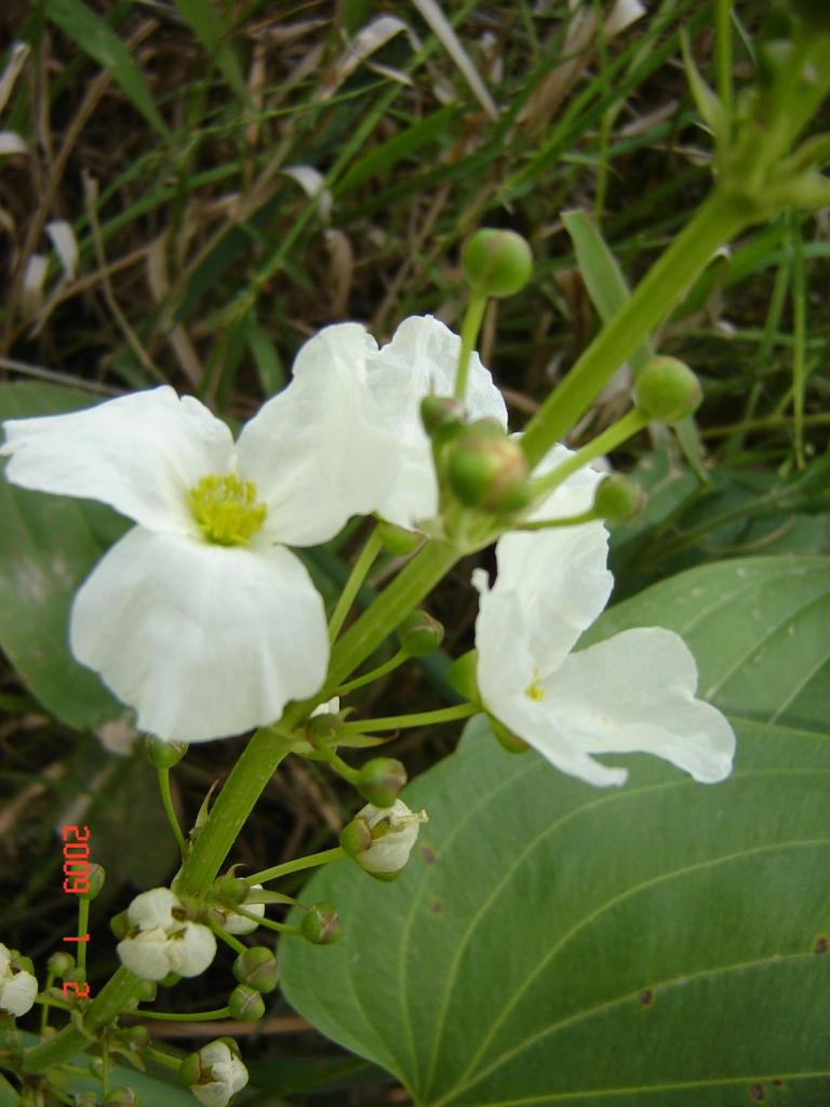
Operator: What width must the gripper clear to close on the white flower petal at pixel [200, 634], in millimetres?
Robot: 19 millimeters
